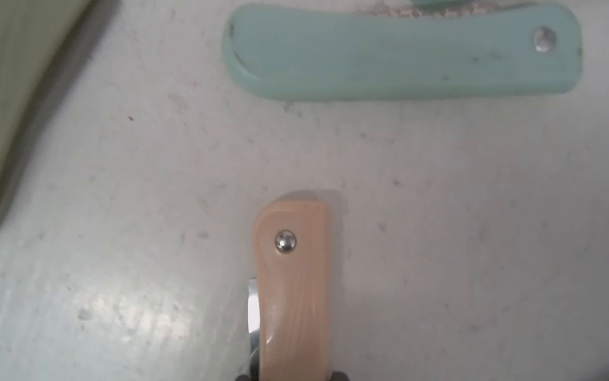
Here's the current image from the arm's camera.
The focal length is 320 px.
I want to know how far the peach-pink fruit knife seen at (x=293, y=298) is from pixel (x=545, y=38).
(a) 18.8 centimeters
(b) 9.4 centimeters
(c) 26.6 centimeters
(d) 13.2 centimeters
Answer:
(b) 9.4 centimeters
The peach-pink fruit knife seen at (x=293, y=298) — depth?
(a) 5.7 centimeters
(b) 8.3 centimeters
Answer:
(b) 8.3 centimeters
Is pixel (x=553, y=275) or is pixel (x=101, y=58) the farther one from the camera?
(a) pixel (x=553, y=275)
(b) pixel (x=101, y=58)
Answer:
(a) pixel (x=553, y=275)
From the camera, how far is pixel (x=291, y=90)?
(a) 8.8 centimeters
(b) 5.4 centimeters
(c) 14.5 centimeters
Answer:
(a) 8.8 centimeters
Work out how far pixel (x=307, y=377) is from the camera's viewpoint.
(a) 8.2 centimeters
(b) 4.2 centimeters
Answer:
(a) 8.2 centimeters
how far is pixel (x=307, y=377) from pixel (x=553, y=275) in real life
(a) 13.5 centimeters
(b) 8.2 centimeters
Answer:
(b) 8.2 centimeters
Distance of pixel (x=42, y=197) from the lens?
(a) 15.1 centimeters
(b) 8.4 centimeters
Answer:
(b) 8.4 centimeters
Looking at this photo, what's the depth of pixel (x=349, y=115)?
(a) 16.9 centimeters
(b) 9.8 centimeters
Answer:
(b) 9.8 centimeters
